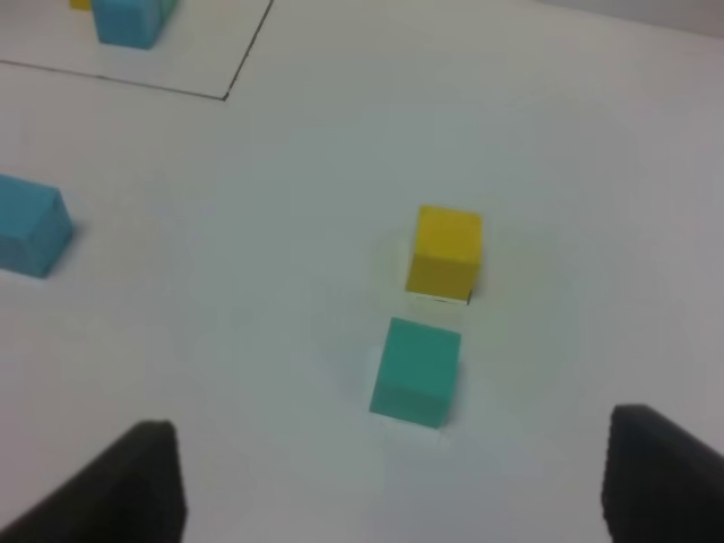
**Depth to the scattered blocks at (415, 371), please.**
Around 35.6 cm.

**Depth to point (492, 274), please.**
Around 45.2 cm.

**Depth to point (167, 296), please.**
Around 41.5 cm.

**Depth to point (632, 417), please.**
Around 10.9 cm.

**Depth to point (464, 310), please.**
Around 43.1 cm.

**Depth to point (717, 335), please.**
Around 43.6 cm.

